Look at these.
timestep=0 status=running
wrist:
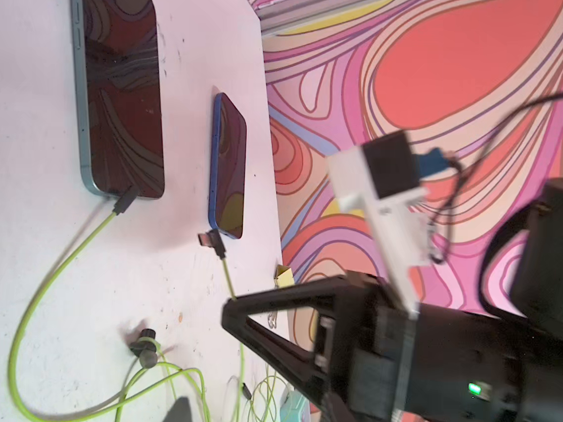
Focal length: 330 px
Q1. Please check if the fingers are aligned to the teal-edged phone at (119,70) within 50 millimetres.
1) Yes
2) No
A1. 2) No

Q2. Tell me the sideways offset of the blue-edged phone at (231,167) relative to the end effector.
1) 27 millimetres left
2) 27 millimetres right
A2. 1) 27 millimetres left

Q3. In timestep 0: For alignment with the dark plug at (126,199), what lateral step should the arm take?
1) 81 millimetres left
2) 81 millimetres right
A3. 1) 81 millimetres left

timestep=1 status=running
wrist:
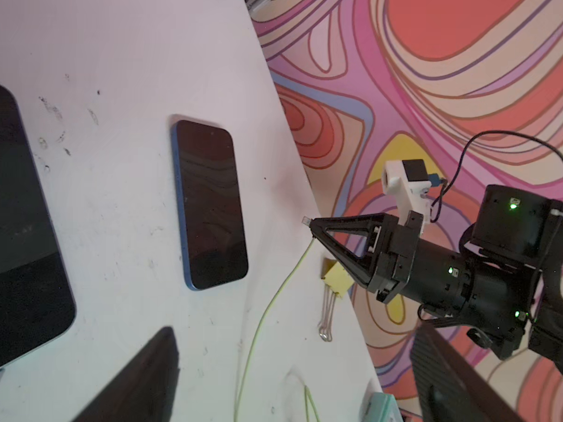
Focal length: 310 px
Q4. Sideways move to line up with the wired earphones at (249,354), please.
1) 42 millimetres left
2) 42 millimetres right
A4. 1) 42 millimetres left

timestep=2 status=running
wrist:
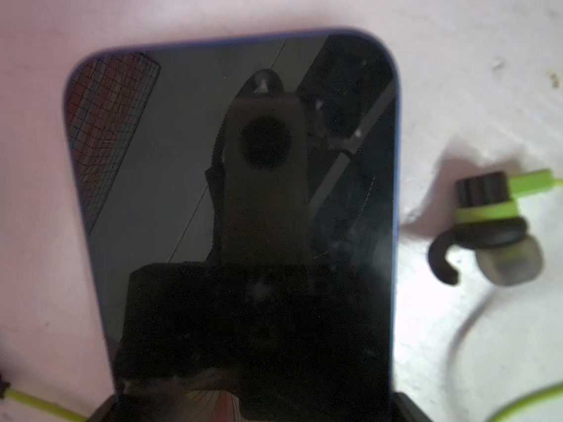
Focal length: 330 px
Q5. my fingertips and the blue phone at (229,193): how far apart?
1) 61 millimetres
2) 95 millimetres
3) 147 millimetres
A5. 1) 61 millimetres

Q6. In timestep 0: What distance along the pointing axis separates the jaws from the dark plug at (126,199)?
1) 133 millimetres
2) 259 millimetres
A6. 1) 133 millimetres

